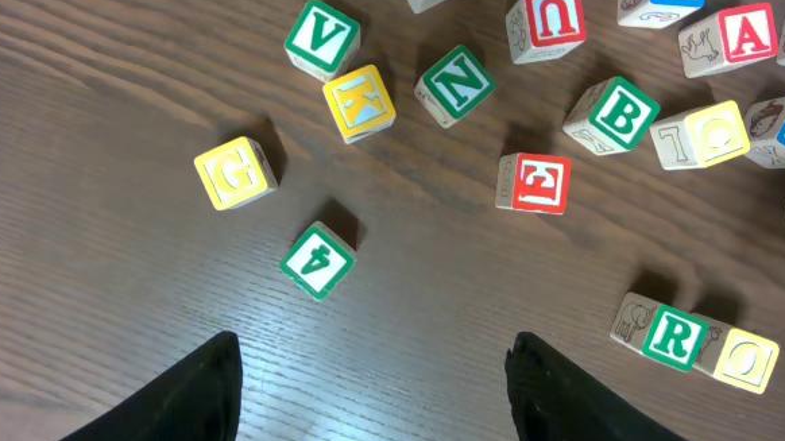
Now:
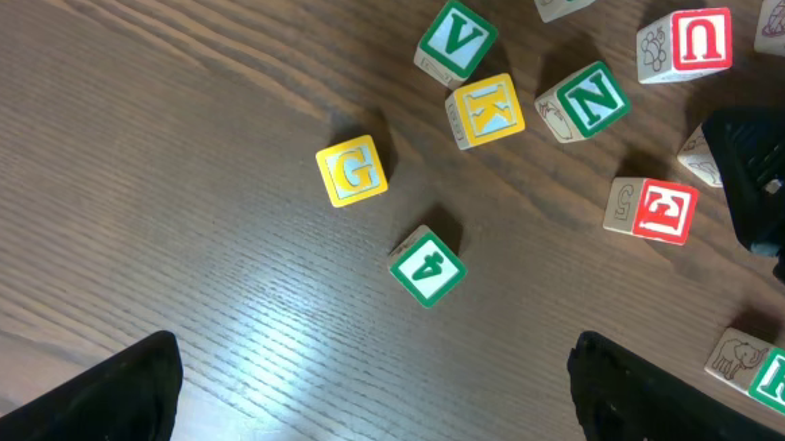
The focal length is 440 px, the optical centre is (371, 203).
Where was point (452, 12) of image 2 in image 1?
[313, 11]
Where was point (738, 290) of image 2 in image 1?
[632, 255]
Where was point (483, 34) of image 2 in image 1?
[346, 29]
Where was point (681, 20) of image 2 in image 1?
[534, 0]
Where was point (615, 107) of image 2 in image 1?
[481, 87]
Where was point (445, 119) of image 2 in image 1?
[329, 115]
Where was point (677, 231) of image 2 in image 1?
[555, 201]
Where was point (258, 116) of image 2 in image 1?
[145, 130]
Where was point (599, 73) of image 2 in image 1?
[462, 56]
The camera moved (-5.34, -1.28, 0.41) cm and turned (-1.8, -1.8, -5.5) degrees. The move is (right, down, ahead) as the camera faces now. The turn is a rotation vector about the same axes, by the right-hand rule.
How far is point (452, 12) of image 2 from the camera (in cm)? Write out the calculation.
Same point in image 1: (313, 11)
Lens distortion: small
With the camera's turn undone = (313, 11) rotated by (1.8, 1.8, 5.5) degrees = (346, -9)
Parallax in x = 346 - 452 = -106 px
Pixels from centre = 346 - 371 = -25 px
Depth = (focal length · move right - pixels from centre · move ahead) / parallax = (440 · (-5.34) - (-25) · 0.41) / (-106) = (-2349.6 - (-10.25)) / (-106) = -2339.35 / (-106) = 22.1 cm
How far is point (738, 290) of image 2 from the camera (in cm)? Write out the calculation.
Same point in image 1: (632, 255)
Lens distortion: small
With the camera's turn undone = (632, 255) rotated by (1.8, 1.8, 5.5) degrees = (644, 268)
Parallax in x = 644 - 738 = -94 px
Pixels from centre = 644 - 371 = 273 px
Depth = (focal length · move right - pixels from centre · move ahead) / parallax = (440 · (-5.34) - 273 · 0.41) / (-94) = (-2349.6 - 111.93) / (-94) = -2461.53 / (-94) = 26.2 cm
